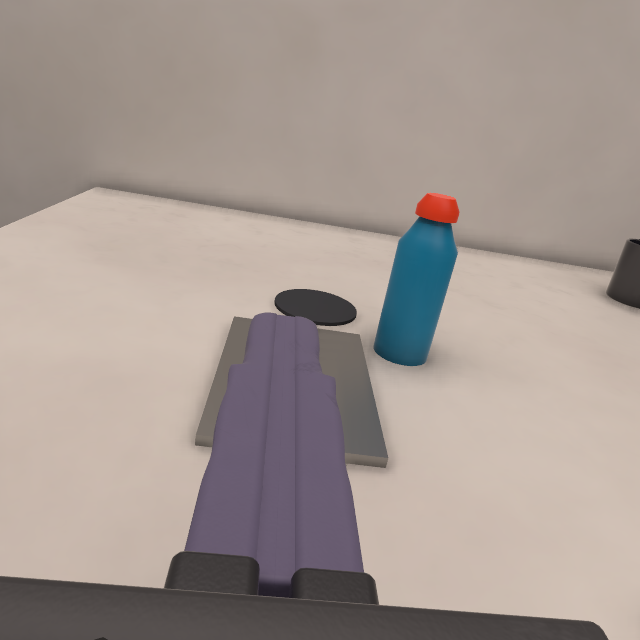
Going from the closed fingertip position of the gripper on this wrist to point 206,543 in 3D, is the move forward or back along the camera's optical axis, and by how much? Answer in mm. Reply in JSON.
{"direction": "back", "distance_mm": 92}

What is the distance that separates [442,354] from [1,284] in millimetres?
420

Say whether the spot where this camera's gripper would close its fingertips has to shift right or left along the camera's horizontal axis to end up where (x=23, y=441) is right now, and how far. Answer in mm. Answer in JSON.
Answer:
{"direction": "left", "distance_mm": 156}

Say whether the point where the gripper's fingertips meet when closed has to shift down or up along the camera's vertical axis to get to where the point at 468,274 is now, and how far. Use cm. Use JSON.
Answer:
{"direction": "up", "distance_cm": 7.6}

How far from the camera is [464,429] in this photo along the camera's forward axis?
1.226 ft

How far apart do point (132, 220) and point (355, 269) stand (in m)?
0.33

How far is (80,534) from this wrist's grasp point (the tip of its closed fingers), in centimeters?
15.4

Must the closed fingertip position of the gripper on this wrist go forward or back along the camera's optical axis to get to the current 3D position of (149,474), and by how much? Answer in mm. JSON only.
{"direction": "forward", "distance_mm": 110}

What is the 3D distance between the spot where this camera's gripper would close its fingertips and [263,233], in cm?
64.0

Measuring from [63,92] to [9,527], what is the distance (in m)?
0.80

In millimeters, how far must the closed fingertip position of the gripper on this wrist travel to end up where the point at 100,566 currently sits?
145

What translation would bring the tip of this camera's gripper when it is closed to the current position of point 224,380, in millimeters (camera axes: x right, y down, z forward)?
(-57, 38, 196)

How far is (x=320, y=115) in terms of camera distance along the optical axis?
84.4 cm

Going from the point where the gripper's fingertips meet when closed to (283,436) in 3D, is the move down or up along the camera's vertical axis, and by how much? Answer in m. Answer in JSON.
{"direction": "down", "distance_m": 0.018}

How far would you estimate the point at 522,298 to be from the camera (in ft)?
2.32

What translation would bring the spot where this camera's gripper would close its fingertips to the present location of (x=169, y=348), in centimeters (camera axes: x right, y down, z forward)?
(-11.0, 1.7, 24.1)

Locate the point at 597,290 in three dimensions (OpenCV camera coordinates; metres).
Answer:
(0.455, -0.048, 0.819)

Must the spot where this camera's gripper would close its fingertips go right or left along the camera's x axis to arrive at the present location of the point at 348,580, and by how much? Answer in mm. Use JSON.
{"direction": "right", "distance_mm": 17}

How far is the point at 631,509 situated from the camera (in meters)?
0.32

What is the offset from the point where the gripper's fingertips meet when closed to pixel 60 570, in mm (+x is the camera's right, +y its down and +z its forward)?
(-100, 103, 50)
